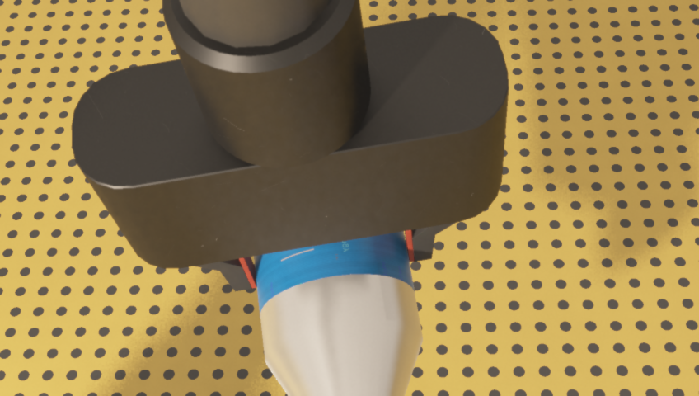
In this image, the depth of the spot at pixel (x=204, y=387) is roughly 56.2 cm.
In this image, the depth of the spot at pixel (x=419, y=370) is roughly 55.9 cm.
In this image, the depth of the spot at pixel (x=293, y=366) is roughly 41.0 cm.
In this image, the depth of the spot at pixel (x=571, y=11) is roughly 70.8 cm.
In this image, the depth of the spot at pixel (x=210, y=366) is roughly 56.9 cm.
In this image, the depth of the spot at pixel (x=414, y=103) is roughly 32.7 cm.
